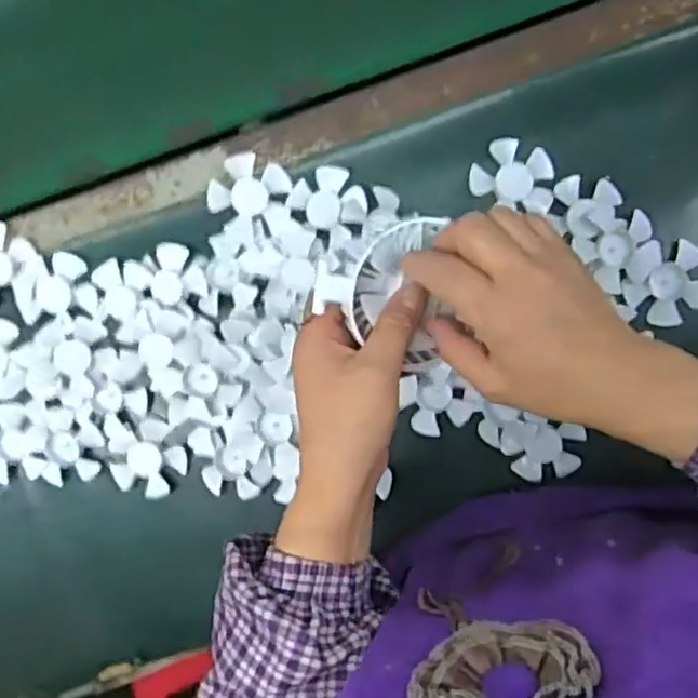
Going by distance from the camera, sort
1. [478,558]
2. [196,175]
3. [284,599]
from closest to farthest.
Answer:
[284,599], [478,558], [196,175]

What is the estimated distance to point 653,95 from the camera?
617mm

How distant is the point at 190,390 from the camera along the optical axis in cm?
67.2

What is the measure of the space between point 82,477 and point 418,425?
0.330 meters

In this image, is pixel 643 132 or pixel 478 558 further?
pixel 643 132

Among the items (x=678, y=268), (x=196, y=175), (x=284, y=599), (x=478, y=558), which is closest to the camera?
(x=284, y=599)

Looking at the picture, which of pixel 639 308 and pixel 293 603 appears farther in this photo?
pixel 639 308

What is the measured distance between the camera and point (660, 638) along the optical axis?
0.276 m

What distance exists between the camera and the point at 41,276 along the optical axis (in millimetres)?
701

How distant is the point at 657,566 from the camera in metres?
0.338

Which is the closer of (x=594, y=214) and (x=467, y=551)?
(x=467, y=551)

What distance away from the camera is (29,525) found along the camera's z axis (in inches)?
28.59

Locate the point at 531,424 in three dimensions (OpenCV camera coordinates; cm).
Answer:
(16.2, 6.7, 62.4)

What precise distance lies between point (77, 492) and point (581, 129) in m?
0.581

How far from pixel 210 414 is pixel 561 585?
0.401 meters

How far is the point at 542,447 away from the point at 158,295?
37.8 centimetres

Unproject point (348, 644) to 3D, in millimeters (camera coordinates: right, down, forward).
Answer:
(0, 160, 380)

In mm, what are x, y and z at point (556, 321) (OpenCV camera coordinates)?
(105, -14, 356)

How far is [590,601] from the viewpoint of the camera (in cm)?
33.0

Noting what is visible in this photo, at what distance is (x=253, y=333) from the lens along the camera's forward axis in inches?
26.04

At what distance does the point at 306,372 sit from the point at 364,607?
5.50 inches

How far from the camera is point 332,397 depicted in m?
0.401

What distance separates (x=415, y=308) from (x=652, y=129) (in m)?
0.347
